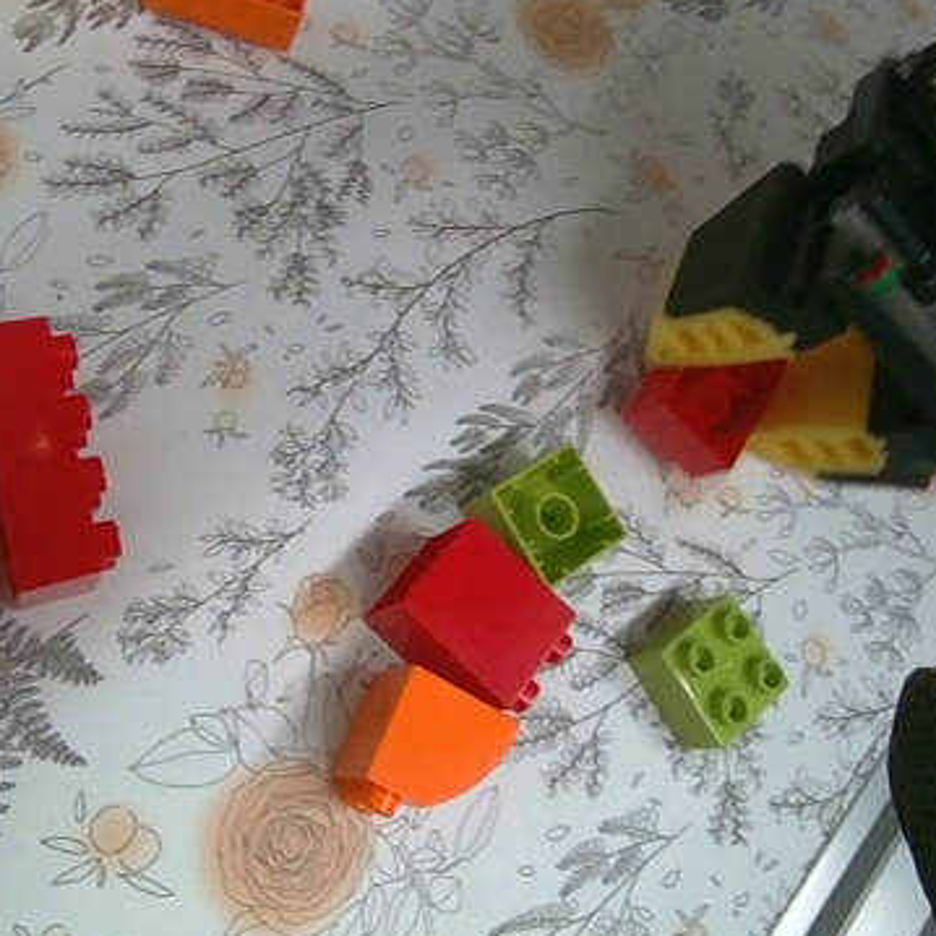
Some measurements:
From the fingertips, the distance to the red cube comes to 16.5 centimeters.
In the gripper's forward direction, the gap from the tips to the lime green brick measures 17.3 centimeters.
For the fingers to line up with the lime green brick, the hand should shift 3.6 centimeters right.
